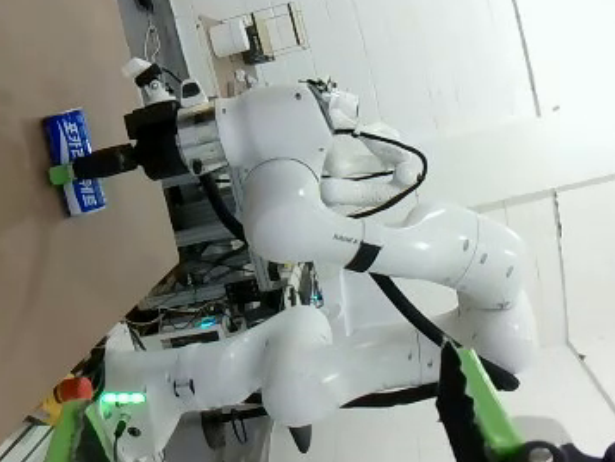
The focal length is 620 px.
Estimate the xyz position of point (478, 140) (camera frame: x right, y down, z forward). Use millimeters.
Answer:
(1239, -639, 4366)

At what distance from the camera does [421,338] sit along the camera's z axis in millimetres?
924

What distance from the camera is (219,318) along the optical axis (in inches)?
115.53

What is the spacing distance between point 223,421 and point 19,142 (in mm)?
3369

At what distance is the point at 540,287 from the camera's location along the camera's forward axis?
4.646 m

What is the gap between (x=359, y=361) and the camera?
931 millimetres

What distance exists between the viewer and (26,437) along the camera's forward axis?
2.527 ft

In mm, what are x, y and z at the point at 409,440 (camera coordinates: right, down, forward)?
(737, 1464, 4199)

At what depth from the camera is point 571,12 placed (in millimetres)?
4014

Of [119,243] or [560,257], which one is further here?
[560,257]

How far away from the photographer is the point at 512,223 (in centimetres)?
453.3

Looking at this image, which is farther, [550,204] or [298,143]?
[550,204]

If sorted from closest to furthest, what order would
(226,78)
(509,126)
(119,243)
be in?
(119,243) → (226,78) → (509,126)

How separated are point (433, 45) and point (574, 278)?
2083 mm

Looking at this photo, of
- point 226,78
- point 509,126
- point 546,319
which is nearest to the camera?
point 226,78

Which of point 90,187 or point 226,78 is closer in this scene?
point 90,187

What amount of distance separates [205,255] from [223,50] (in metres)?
0.944

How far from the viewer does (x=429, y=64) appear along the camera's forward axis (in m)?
4.258

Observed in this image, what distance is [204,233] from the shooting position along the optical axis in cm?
272.6

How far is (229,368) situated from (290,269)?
1982 millimetres

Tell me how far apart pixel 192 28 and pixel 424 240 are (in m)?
4.014

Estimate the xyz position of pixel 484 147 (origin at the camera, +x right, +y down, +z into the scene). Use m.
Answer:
(1.292, -0.592, 4.376)

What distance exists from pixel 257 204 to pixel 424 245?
0.728 feet
